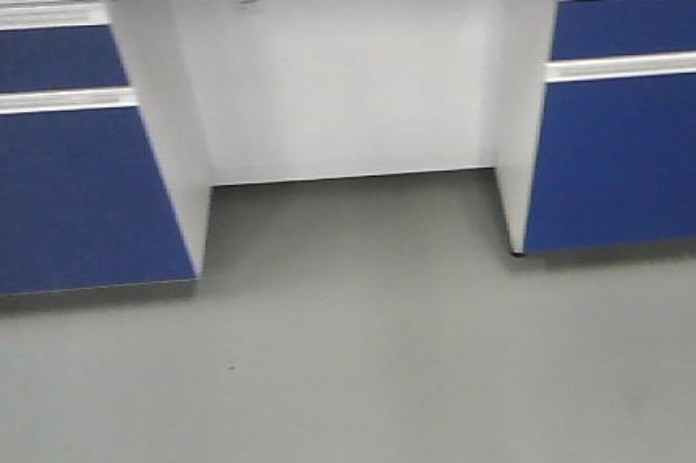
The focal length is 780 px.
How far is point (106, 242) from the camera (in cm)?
150.9
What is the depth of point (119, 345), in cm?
163.1
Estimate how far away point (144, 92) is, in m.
1.278
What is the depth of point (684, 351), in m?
1.575
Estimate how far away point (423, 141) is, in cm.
181.1
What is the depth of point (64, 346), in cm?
162.3
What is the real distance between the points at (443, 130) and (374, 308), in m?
0.456
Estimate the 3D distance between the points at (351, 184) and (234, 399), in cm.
64.0
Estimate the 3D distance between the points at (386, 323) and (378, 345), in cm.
5.6
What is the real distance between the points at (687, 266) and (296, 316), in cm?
87.1
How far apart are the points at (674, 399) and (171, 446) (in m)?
0.969
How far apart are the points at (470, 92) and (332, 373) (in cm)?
69.1
